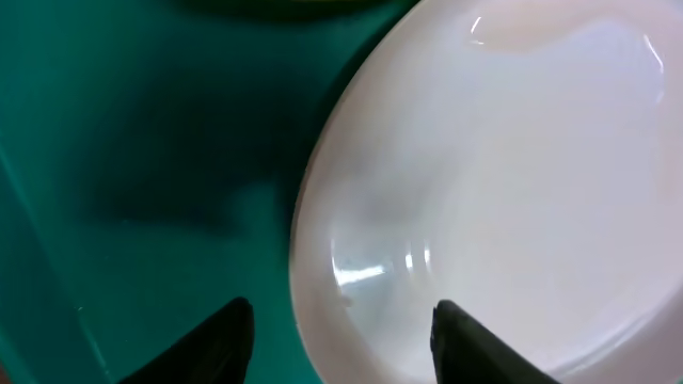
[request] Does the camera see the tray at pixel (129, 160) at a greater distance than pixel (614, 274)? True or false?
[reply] False
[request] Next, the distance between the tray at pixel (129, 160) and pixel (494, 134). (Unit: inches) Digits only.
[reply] 4.7
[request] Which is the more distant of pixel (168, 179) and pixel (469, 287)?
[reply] pixel (469, 287)
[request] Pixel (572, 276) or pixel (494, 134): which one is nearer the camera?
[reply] pixel (494, 134)
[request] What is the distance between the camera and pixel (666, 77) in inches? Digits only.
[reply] 4.8
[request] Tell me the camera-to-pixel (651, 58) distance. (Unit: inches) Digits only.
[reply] 4.7
